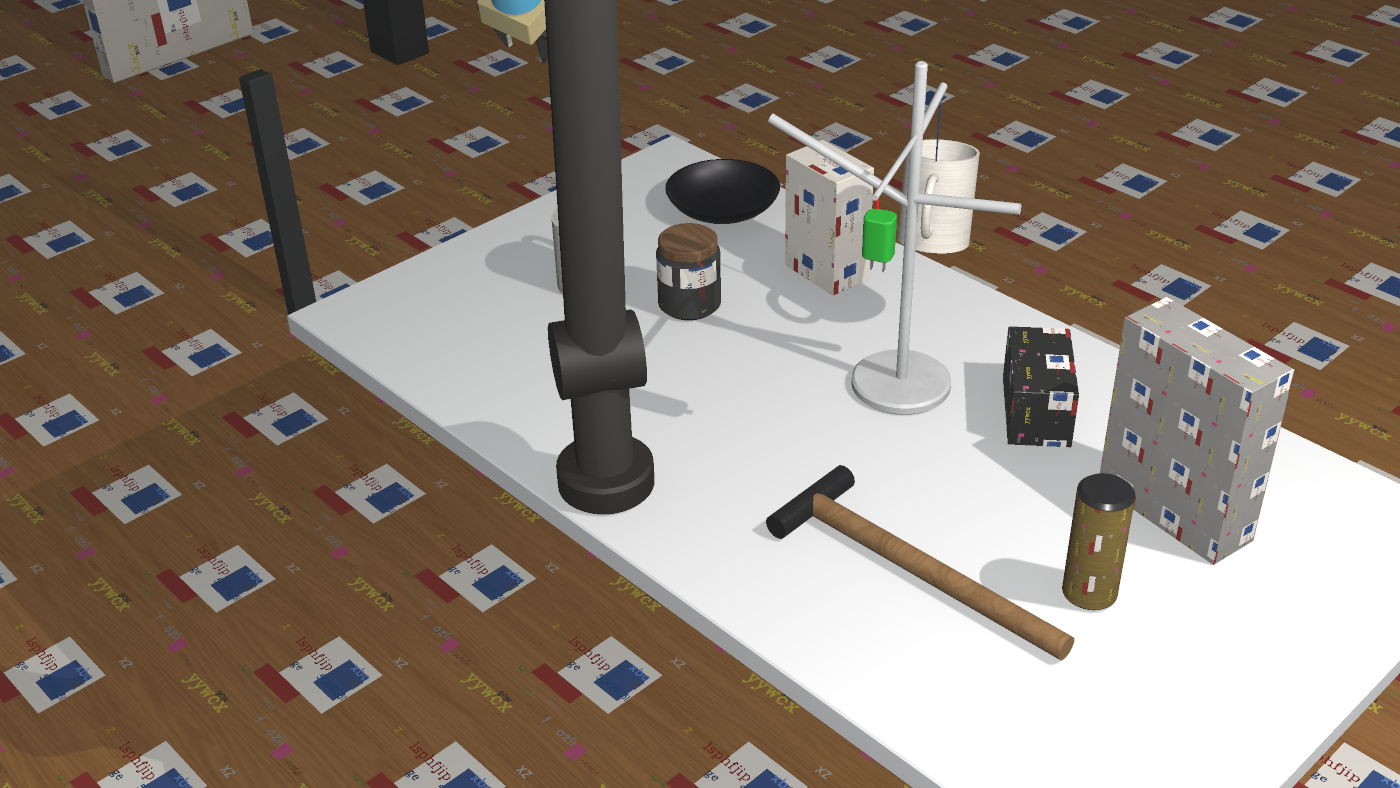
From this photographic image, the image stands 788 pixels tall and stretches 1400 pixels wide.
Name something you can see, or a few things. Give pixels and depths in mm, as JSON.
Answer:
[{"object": "box", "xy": [1040, 387], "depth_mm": 1746}, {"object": "jar", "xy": [688, 271], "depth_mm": 1941}]

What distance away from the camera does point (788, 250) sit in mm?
2066

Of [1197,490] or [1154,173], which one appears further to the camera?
[1154,173]

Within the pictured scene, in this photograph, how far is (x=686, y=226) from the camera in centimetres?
197.8

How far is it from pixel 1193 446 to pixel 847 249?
55.9 centimetres

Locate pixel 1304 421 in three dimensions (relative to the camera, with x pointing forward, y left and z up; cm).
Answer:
(282.8, -104.4, -4.7)

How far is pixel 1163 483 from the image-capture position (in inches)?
64.55

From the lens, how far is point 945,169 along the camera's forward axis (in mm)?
1793

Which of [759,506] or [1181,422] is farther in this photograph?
[759,506]

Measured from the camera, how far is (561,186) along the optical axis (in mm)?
1477

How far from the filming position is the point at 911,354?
74.77 inches

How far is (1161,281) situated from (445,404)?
1.795 meters

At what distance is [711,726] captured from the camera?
2.304 metres

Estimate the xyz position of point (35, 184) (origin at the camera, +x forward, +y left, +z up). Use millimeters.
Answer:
(3600, 1461, 461)

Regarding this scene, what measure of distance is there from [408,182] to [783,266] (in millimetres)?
1689

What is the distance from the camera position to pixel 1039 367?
1.775m

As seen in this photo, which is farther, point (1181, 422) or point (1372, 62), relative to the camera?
point (1372, 62)

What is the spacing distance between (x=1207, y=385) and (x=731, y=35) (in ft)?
9.119
